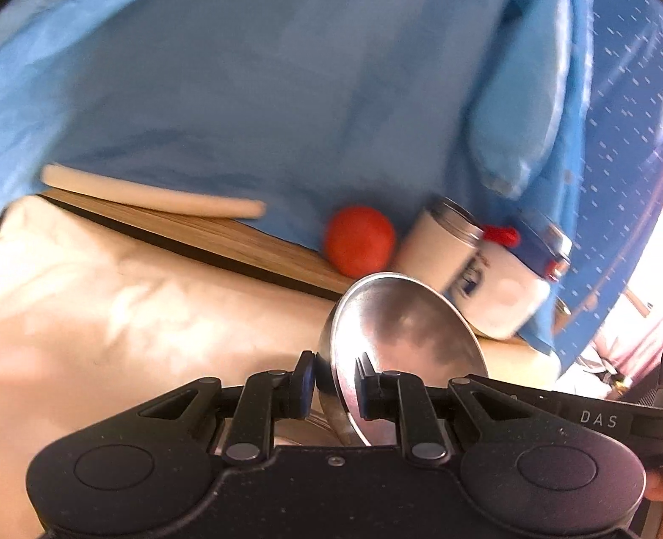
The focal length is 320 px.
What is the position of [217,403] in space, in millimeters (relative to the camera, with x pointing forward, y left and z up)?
(85, 35, -40)

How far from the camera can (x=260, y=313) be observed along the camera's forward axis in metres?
0.312

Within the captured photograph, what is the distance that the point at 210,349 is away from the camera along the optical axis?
25.2 centimetres

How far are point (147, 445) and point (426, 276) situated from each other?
0.968 ft

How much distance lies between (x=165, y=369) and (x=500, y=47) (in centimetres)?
39.9

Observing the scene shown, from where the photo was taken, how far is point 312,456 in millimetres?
57

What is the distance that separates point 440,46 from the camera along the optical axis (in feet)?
0.735

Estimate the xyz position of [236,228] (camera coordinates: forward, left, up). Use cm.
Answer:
(30.3, 9.4, 4.2)

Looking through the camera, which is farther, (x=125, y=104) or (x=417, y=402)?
(x=125, y=104)

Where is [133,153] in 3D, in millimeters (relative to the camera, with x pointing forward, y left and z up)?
(260, 201, 120)

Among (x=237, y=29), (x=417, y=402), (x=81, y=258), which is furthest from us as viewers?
(x=81, y=258)

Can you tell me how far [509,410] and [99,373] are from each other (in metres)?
0.245

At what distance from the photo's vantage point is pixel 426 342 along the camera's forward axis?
0.670 feet

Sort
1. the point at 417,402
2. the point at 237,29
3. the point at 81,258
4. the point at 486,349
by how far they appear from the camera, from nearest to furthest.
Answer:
the point at 417,402
the point at 237,29
the point at 81,258
the point at 486,349

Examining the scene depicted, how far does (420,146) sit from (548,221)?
0.181 m

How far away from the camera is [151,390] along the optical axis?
0.622 feet

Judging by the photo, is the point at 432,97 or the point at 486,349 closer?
the point at 432,97

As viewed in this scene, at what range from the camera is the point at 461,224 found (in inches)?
11.18

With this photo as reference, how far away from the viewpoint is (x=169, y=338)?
238 mm

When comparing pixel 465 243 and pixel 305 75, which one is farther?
pixel 465 243

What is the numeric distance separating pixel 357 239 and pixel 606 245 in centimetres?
48.2

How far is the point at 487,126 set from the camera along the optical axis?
23.0 cm

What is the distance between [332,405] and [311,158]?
0.812 feet
